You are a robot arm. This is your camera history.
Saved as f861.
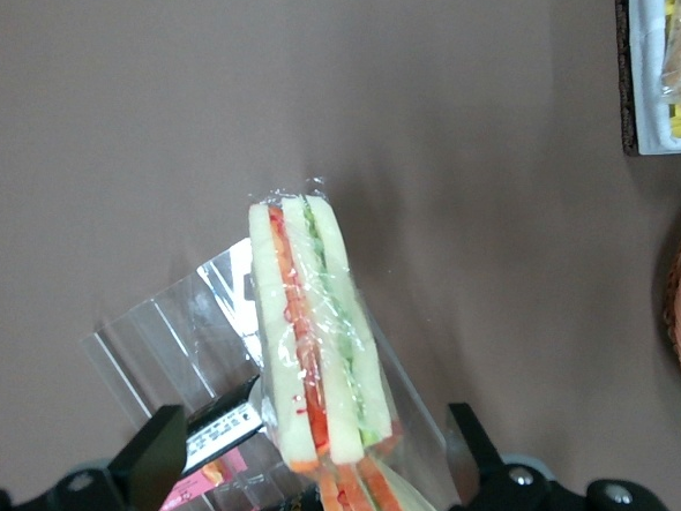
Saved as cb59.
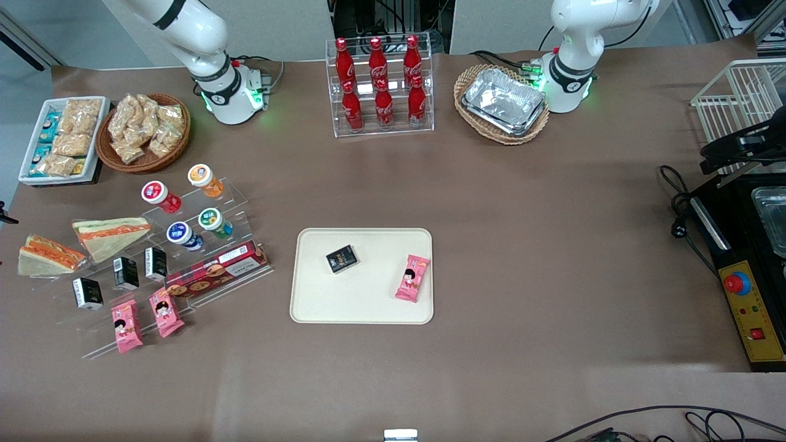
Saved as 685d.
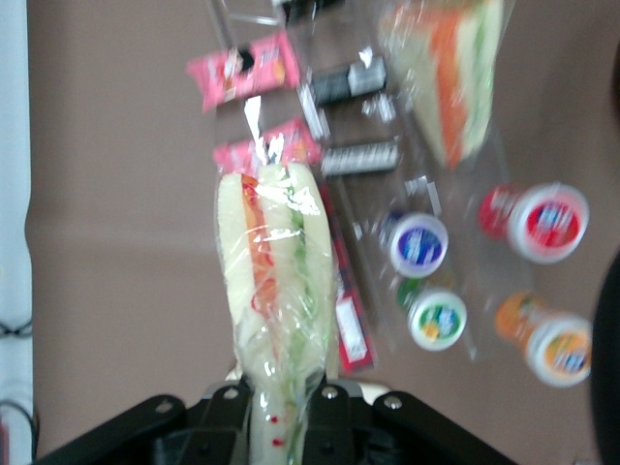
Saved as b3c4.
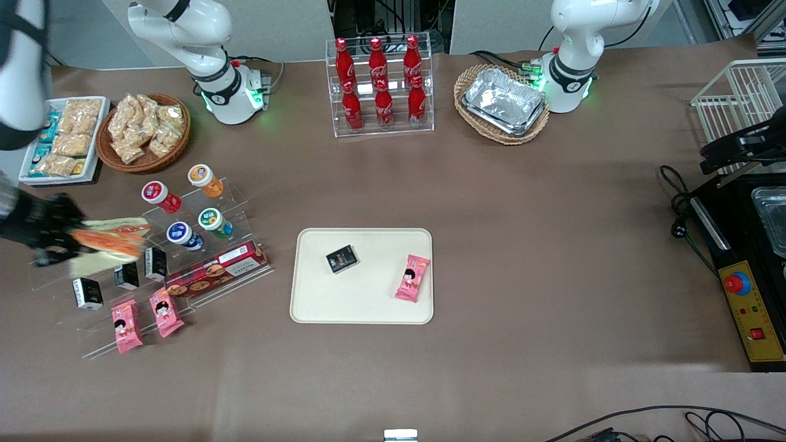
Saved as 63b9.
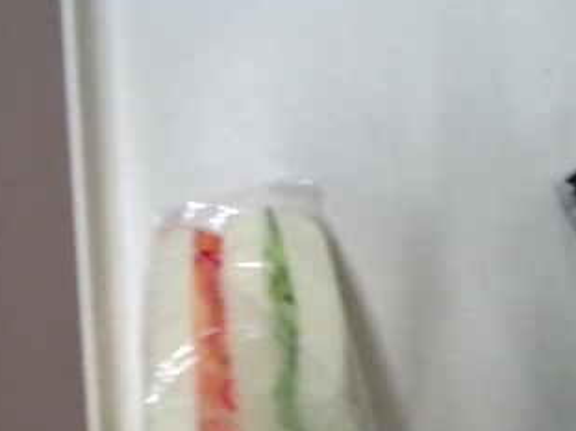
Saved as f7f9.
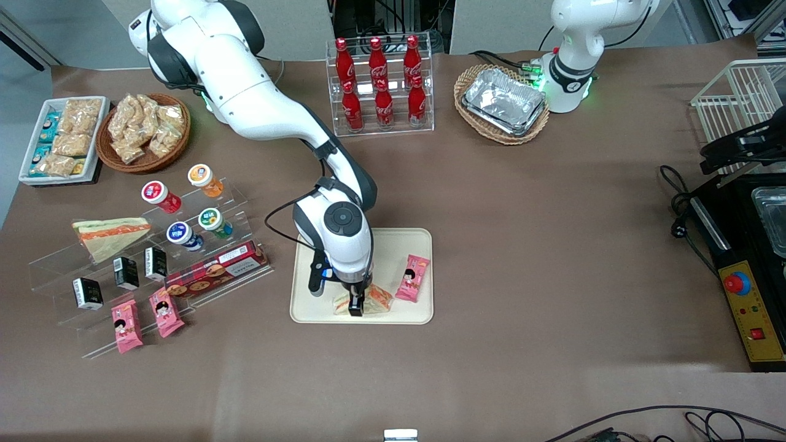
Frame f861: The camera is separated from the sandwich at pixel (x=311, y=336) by 20.1 cm.
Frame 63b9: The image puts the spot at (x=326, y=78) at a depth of 20.6 cm.
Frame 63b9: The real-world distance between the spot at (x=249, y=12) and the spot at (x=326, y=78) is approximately 3.0 cm.
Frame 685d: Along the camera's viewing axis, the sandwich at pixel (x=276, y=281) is 15.2 cm out.
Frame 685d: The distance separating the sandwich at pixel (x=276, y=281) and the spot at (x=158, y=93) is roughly 44.6 cm.
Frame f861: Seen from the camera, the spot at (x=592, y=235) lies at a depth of 42.6 cm.
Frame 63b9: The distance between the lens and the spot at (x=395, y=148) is 20.2 cm.
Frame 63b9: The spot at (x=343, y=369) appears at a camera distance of 17.7 cm.
